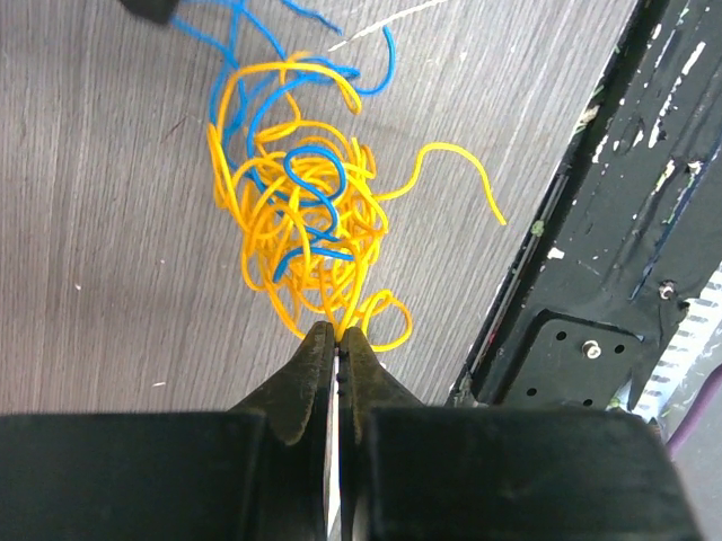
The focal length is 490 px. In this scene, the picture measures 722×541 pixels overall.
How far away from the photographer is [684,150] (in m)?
0.255

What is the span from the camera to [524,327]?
28.8 cm

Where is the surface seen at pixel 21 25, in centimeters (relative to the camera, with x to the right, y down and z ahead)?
(-13.9, -10.1, 19.3)

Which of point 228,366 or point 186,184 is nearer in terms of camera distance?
point 186,184

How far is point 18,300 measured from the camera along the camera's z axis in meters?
0.239

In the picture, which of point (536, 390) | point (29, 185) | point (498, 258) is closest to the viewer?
point (29, 185)

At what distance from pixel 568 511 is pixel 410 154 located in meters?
0.220

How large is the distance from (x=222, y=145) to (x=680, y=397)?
0.323 meters

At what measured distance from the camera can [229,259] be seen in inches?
9.69

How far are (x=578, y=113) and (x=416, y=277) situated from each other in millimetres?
114

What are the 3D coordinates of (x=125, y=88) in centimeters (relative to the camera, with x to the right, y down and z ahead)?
(-10.3, -8.0, 20.8)

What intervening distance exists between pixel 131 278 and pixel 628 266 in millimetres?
270

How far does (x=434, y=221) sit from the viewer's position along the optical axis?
0.833ft

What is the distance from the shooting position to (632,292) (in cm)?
28.5

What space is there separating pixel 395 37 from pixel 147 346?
0.656 feet

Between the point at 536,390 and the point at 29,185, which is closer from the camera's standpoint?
the point at 29,185

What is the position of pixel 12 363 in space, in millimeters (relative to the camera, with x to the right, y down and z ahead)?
(-187, 50, 252)

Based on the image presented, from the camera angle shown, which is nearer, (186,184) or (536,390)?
(186,184)

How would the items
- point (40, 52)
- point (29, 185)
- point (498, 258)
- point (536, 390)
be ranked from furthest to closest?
point (536, 390)
point (498, 258)
point (29, 185)
point (40, 52)

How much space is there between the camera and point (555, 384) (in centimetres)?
29.9

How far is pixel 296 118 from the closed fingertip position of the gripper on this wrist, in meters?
0.117

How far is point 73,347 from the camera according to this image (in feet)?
0.833

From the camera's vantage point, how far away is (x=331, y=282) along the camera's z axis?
178mm

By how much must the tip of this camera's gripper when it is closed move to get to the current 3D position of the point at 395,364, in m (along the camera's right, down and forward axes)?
(0.028, 0.036, 0.138)

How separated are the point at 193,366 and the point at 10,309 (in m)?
0.096

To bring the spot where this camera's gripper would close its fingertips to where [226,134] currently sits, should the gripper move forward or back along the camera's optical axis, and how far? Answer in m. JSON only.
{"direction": "forward", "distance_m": 0.071}

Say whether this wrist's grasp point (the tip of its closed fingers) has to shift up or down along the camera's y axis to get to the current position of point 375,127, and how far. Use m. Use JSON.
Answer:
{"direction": "up", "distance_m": 0.086}
